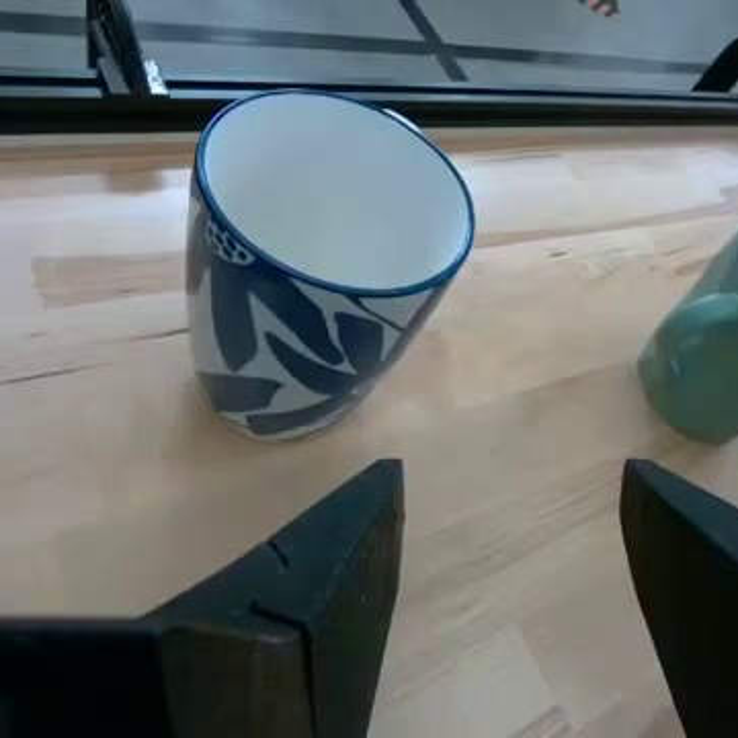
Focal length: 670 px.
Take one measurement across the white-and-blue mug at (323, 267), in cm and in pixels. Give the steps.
Actual span ~ 8.0 cm
Opposite edges: (187, 261), (456, 274)
Span in pixels = sqrt((456 - 187)**2 + (274 - 261)**2) = 269 px
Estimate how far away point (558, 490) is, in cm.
30.2
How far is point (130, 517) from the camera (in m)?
0.224
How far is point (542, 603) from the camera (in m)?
0.268
